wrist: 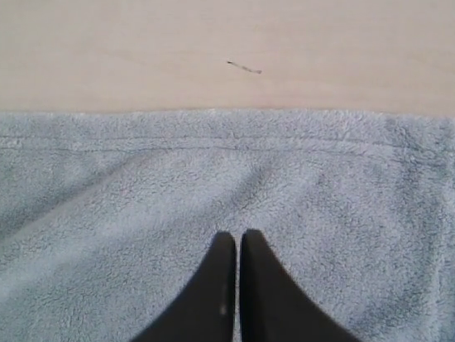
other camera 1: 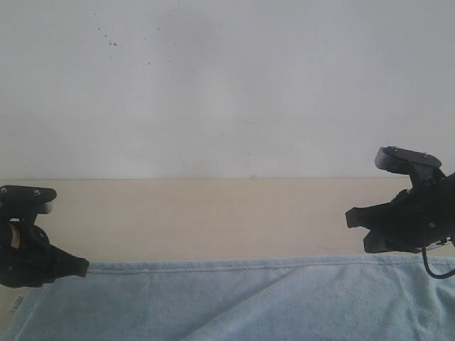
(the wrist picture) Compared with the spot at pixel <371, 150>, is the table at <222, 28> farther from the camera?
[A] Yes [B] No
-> A
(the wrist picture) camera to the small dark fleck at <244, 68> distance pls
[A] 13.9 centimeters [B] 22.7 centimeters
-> B
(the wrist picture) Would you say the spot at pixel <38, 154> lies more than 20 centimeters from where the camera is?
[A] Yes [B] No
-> A
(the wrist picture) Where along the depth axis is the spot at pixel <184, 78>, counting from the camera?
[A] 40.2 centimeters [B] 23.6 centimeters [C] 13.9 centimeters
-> B
